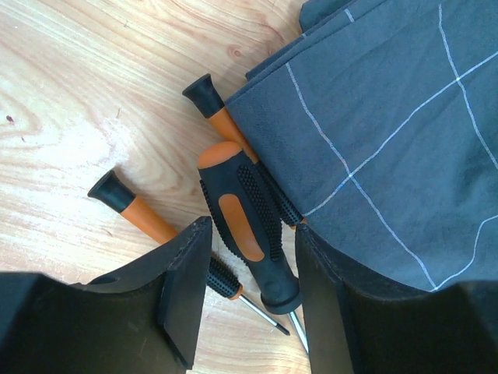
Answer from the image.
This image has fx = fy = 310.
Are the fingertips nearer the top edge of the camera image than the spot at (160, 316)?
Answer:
yes
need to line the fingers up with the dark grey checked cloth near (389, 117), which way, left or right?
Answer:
right
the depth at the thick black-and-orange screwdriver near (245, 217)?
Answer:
around 5 inches
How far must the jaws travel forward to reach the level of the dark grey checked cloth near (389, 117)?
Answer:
around 2 inches
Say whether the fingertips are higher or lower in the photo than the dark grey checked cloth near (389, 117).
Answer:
lower
